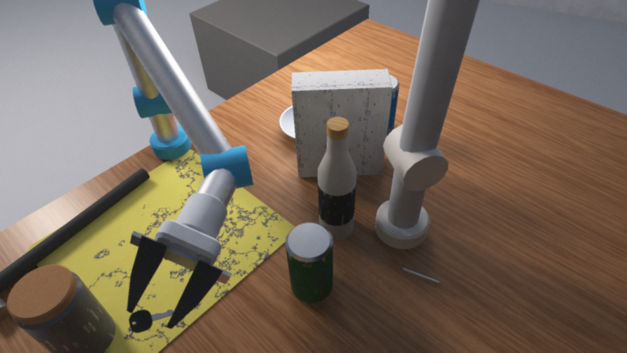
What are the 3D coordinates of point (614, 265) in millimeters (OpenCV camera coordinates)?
(480, 141, 680)

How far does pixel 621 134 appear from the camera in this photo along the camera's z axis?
2.933 feet

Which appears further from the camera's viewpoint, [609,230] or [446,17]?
[609,230]

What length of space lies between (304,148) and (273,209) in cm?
12.5

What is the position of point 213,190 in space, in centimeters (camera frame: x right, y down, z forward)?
(-13.4, 1.8, 57.1)

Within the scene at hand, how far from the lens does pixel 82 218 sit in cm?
74.7

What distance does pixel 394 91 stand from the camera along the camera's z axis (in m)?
0.827

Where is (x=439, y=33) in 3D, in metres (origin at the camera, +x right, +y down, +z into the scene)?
(0.136, -0.154, 0.459)

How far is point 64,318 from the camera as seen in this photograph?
51.5 cm

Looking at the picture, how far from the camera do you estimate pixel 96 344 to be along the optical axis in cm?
58.0

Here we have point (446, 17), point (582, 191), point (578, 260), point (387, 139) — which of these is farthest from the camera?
point (582, 191)

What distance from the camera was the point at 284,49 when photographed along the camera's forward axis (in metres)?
1.605

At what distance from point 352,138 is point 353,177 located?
0.147 metres

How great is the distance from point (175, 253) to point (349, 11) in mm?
1552

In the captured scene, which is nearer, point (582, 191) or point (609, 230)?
point (609, 230)

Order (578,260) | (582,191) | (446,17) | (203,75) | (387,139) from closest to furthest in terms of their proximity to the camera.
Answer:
(446,17), (387,139), (578,260), (582,191), (203,75)

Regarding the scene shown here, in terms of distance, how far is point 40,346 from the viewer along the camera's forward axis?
617mm

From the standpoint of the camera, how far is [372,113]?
0.725 m

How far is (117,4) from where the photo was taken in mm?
651

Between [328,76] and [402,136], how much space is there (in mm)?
198

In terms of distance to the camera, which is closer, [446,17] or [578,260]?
[446,17]

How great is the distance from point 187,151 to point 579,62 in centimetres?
216.1

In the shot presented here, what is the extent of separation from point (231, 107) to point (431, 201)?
0.510m
